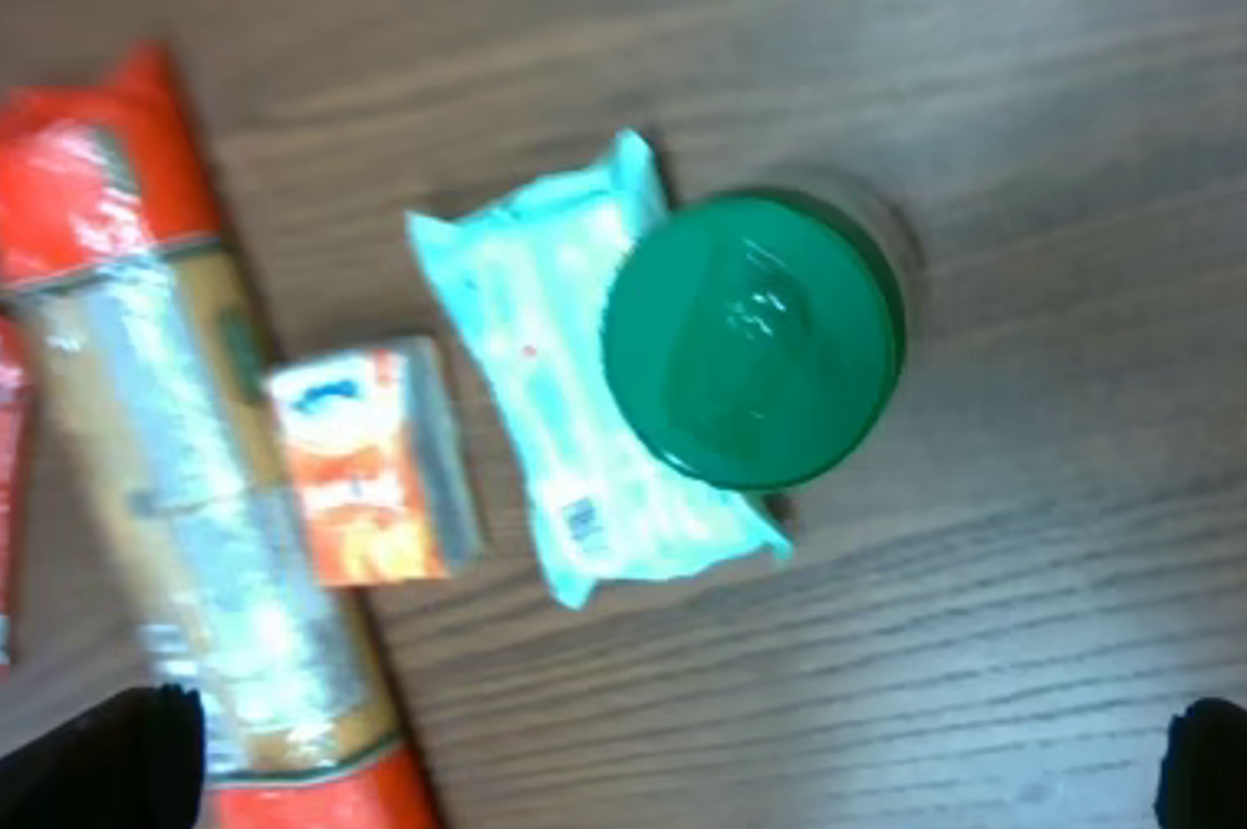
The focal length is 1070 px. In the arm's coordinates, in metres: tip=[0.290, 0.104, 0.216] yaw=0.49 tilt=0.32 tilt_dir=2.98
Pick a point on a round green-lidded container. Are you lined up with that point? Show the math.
Round green-lidded container: at (755, 301)
Spot straight below the gripper: (857, 373)
Gap right in the image ≈ -0.023 m
Gap up in the image ≈ 0.014 m
Image right, in the arm's axes = (cos(yaw), sin(yaw)) = (cos(0.49), sin(0.49)) = (0.882, 0.471)
Image up, in the arm's axes = (-sin(yaw), cos(yaw)) = (-0.471, 0.882)
Move = gap right * image right + gap up * image up = -0.023 * (0.882, 0.471) + 0.014 * (-0.471, 0.882) = (-0.027, 0.002) m
New position = tip + move = (0.290, 0.104) + (-0.027, 0.002) = (0.263, 0.106) m
Length of the move = sqrt((-0.027)^2 + 0.002^2) = 0.027 m
Lined up (within 0.02 m)? 0.027 >= 0.02, so no
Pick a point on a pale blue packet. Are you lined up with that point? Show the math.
Pale blue packet: at (633, 524)
Spot straight below the gripper: (857, 373)
Gap right in the image ≈ -0.072 m
Gap up in the image ≈ -0.068 m
Image right, in the arm's axes = (cos(yaw), sin(yaw)) = (cos(0.49), sin(0.49)) = (0.882, 0.471)
Image up, in the arm's axes = (-sin(yaw), cos(yaw)) = (-0.471, 0.882)
Move = gap right * image right + gap up * image up = -0.072 * (0.882, 0.471) + (-0.068) * (-0.471, 0.882) = (-0.031, -0.094) m
New position = tip + move = (0.290, 0.104) + (-0.031, -0.094) = (0.259, 0.010) m
Length of the move = sqrt((-0.031)^2 + (-0.094)^2) = 0.099 m
Lined up (within 0.02 m)? 0.099 >= 0.02, so no
